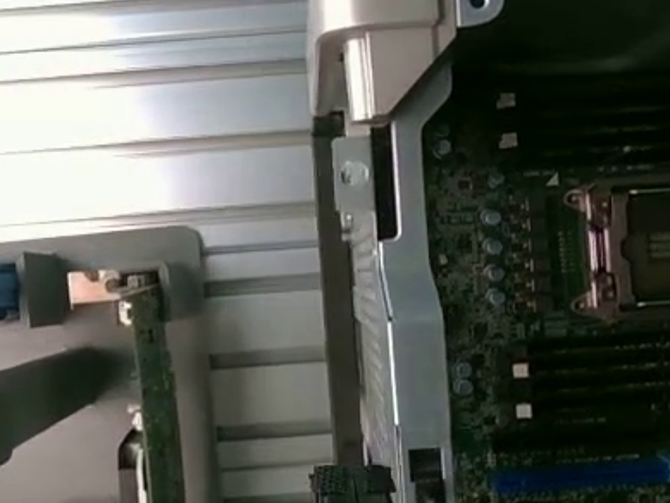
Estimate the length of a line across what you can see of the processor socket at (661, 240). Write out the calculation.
Actual span: about 7.3 cm
Edges: (657, 175), (667, 314)
Span in the image = sqrt((667 - 657)^2 + (314 - 175)^2) = 139 px
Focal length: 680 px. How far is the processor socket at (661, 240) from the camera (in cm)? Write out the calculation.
Depth = focal length * actual span / span in the image = 680 * 7.3 / 139 = 35.7 cm
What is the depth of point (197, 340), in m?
0.368
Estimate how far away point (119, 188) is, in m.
0.371
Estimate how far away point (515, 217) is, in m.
0.354
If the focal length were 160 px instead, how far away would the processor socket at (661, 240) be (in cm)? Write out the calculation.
Depth = focal length * actual span / span in the image = 160 * 7.3 / 139 = 8.4 cm
